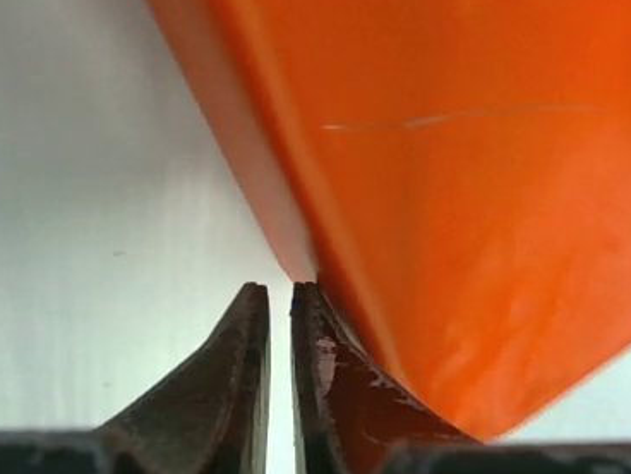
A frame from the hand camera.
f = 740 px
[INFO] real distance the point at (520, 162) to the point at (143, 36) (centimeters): 7.7
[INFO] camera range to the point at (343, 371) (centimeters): 9.7
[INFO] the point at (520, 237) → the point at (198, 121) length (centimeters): 7.2
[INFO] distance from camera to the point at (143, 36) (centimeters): 14.6
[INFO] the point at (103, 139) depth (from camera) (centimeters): 15.4
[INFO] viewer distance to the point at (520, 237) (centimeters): 14.0
